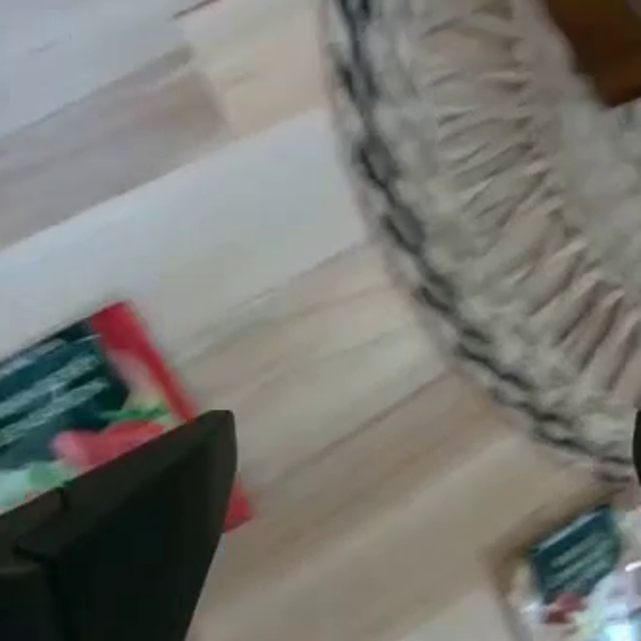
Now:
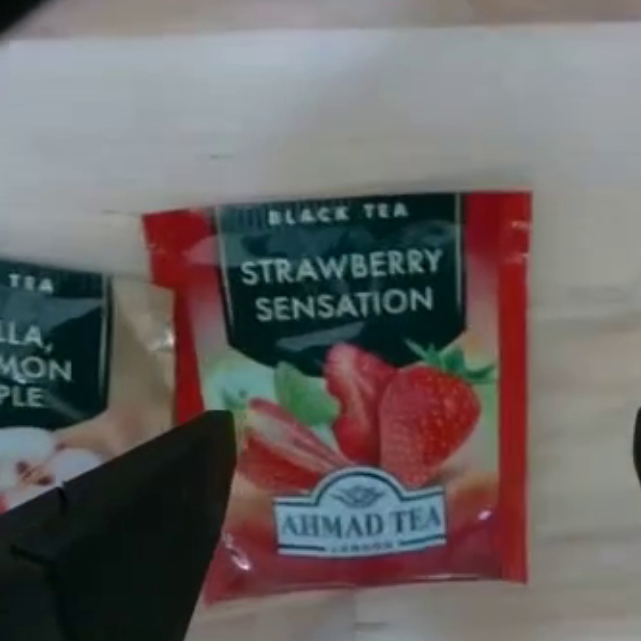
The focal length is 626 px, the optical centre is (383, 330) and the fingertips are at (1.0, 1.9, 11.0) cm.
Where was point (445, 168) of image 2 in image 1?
[70, 309]
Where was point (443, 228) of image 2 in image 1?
[88, 340]
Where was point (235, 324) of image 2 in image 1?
out of view
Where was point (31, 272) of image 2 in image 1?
out of view
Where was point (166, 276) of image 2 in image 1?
out of view
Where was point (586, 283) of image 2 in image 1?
[190, 332]
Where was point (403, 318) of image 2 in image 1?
[90, 401]
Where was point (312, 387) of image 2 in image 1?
[55, 468]
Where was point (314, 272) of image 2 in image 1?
[21, 402]
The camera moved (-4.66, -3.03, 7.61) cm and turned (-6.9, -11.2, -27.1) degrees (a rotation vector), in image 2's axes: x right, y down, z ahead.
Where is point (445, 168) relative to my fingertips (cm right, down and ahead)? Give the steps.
Match in image 1: (70, 309)
Lens distortion: small
Without the rotation = (70, 309) rotated by (6.9, 11.2, 27.1) degrees = (259, 132)
Parallax in x = 259 - 445 = -186 px
Pixels from centre = 259 - 383 = -124 px
Depth = (focal length * move right - pixels from centre * move ahead) / parallax = (626 * (-4.66) - (-124) * 7.61) / (-186) = (-2917.16 - (-943.64)) / (-186) = -1973.52 / (-186) = 10.6 cm
Right of the camera = (x - centre x) * depth / focal length = (445 - 383) * 10.6 / 626 = 1.0 cm
Down from the camera = (y - centre y) * depth / focal length = (168 - 330) * 10.6 / 626 = -2.7 cm
Offset = (right, down, depth) - fingertips = (1.0, -2.7, 10.6) - (1.0, 1.9, 11.0) = (0.0, -4.6, -0.4) cm
Between the fingers? no
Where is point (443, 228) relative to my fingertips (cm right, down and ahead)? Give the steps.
Match in image 1: (88, 340)
Lens distortion: small
Without the rotation = (88, 340) rotated by (6.9, 11.2, 27.1) degrees = (262, 167)
Parallax in x = 262 - 443 = -181 px
Pixels from centre = 262 - 383 = -121 px
Depth = (focal length * move right - pixels from centre * move ahead) / parallax = (626 * (-4.66) - (-121) * 7.61) / (-181) = (-2917.16 - (-920.81)) / (-181) = -1996.35 / (-181) = 11.0 cm
Right of the camera = (x - centre x) * depth / focal length = (443 - 383) * 11.0 / 626 = 1.1 cm
Down from the camera = (y - centre y) * depth / focal length = (228 - 330) * 11.0 / 626 = -1.8 cm
Offset = (right, down, depth) - fingertips = (1.1, -1.8, 11.0) - (1.0, 1.9, 11.0) = (0.1, -3.7, 0.0) cm
Between the fingers? no
